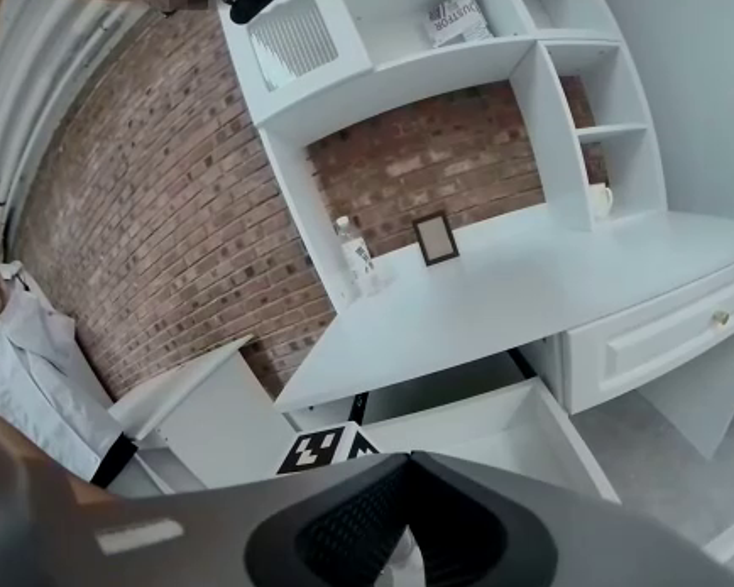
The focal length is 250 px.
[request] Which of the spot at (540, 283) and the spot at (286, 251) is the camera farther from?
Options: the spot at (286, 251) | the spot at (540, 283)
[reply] the spot at (286, 251)
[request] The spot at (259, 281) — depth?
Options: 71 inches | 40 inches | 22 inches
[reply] 40 inches
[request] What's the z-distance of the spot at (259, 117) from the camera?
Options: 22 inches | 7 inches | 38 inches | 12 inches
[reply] 22 inches
